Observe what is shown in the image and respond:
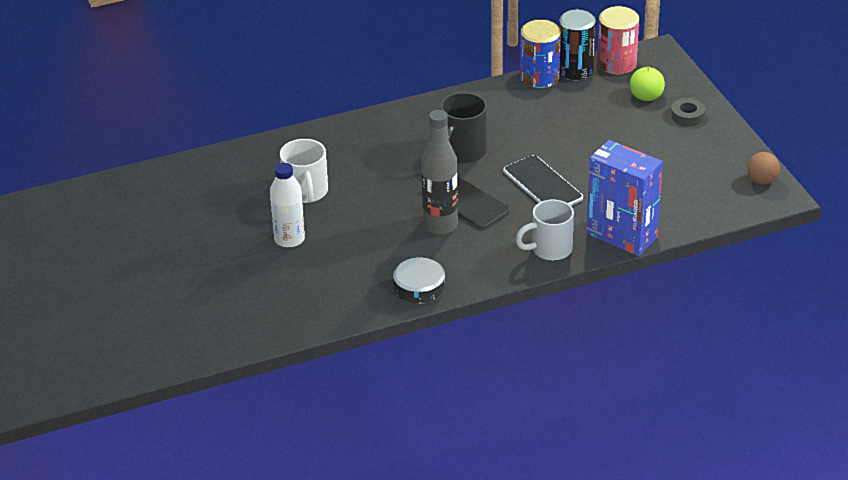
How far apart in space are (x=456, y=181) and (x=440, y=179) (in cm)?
4.0

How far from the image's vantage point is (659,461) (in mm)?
4204

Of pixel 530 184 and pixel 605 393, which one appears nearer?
pixel 530 184

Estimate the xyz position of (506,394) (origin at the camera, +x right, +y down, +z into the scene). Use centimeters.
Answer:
(18.3, 34.2, 437.0)

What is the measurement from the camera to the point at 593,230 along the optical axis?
3.354m

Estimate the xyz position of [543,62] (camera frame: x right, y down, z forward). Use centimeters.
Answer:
(22.1, -32.9, 365.7)

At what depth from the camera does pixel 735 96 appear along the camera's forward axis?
205.27 inches

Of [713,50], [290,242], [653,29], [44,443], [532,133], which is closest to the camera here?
[290,242]

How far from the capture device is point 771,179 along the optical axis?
3437mm

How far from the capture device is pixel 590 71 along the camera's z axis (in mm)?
3712

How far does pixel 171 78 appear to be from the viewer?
5329 millimetres

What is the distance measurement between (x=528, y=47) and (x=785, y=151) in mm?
1566

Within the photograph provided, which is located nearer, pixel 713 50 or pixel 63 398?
pixel 63 398

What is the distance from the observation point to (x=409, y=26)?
5.500 m

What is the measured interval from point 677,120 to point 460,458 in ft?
3.286

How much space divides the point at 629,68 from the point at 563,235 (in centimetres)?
55.9

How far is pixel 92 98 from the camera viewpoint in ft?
17.275

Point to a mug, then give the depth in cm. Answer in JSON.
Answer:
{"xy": [466, 125], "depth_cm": 347.5}
